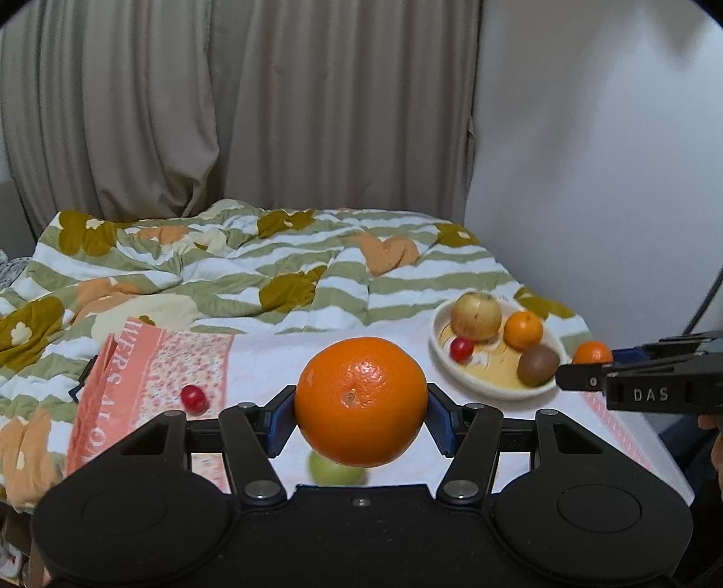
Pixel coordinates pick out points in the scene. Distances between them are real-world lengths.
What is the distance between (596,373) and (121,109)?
1.510 m

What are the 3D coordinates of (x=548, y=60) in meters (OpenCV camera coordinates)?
(0.629, -0.863, 0.763)

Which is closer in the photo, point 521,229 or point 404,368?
point 404,368

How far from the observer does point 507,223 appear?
3.958 ft

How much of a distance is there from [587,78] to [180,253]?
53.13 inches

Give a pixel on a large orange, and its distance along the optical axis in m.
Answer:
[360,401], 0.120 m

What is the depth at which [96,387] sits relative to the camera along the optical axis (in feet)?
1.017

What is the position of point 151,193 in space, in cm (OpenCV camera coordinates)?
(-85.3, -49.5, 110.9)

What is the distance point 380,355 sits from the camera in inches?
5.22

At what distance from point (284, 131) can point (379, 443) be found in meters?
1.416

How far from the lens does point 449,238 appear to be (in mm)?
1180

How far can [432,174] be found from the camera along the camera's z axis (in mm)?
1491

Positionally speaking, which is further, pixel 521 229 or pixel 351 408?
pixel 521 229

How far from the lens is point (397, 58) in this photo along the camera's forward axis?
108.9 centimetres

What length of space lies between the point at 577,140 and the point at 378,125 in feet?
2.709

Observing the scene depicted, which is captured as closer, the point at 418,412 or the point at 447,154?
the point at 418,412

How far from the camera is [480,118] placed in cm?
121.3

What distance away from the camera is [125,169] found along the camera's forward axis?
1006mm
